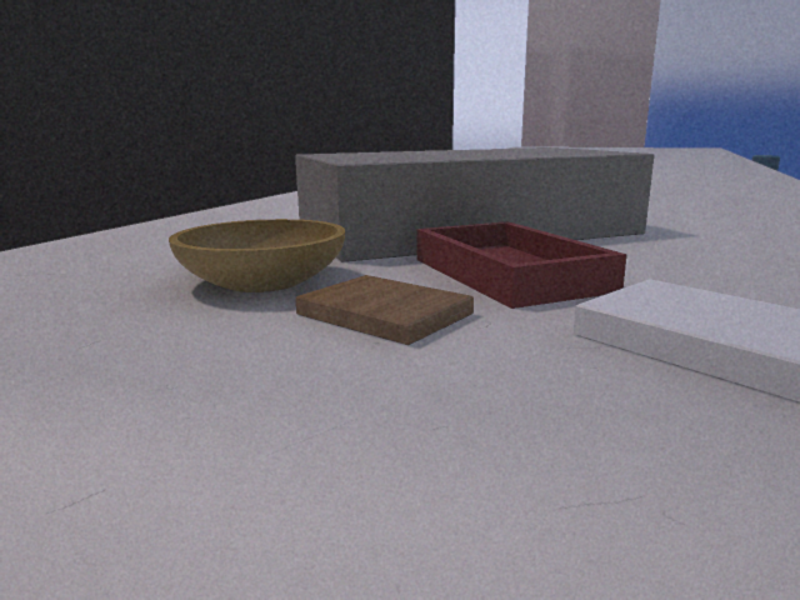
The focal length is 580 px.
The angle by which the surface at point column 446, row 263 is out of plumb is 0 deg.
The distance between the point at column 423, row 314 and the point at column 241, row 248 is 151 millimetres.
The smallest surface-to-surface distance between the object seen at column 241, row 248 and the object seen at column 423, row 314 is 17 millimetres.
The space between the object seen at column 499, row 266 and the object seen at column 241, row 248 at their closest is 52 millimetres.
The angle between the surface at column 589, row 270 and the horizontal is 90 deg.
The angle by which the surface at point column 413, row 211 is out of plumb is 0 deg.
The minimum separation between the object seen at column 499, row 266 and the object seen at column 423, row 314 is 20 millimetres.
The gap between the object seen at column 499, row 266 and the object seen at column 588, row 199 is 10 millimetres.
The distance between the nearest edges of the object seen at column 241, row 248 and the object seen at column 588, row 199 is 13 millimetres.
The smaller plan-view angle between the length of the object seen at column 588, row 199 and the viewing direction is 69 deg.
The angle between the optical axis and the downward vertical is 73 deg.
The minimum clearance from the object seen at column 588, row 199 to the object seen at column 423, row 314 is 66 millimetres.
